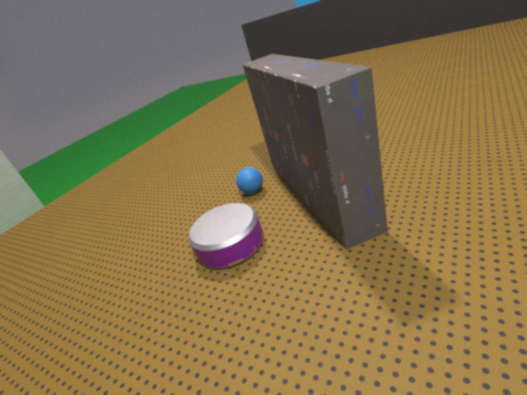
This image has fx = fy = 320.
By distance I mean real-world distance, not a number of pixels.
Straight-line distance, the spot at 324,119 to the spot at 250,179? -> 21.1 cm
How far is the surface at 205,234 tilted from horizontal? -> 0 degrees
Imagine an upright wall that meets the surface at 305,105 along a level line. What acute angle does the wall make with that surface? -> 0 degrees
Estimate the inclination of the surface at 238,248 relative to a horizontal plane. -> 90 degrees
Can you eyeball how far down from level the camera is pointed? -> 30 degrees
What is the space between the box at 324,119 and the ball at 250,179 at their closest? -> 3.2 cm
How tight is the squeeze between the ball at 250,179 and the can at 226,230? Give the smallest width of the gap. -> 5.6 cm
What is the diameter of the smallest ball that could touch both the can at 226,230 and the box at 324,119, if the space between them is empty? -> 6.7 cm
